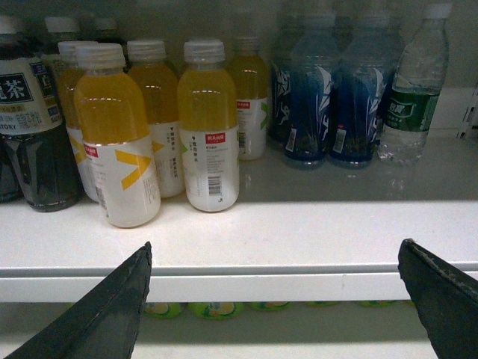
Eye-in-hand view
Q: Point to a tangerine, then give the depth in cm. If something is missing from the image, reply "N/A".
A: N/A
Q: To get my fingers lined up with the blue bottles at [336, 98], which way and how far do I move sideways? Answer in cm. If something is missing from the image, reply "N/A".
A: right by 11.9
